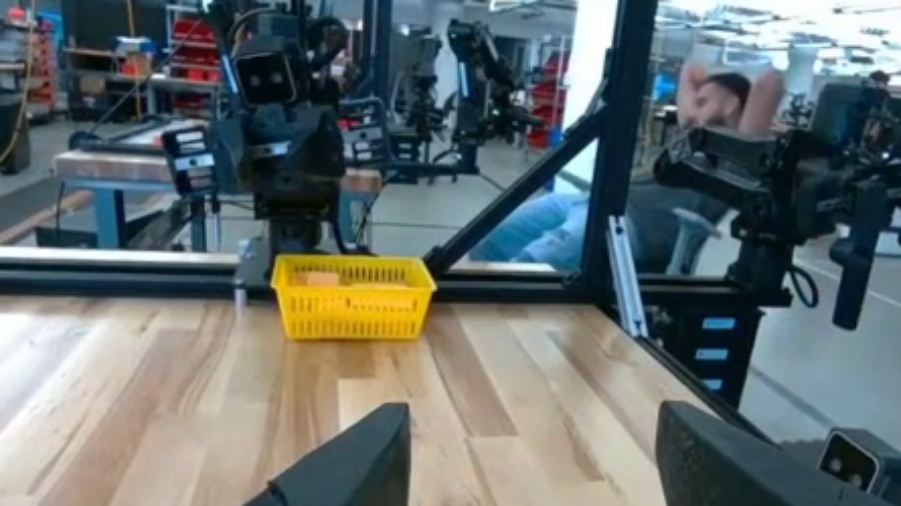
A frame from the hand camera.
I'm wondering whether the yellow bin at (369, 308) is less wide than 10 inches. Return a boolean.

True

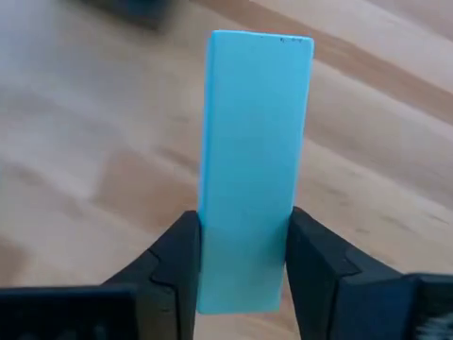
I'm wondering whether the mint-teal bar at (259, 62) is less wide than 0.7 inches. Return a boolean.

False

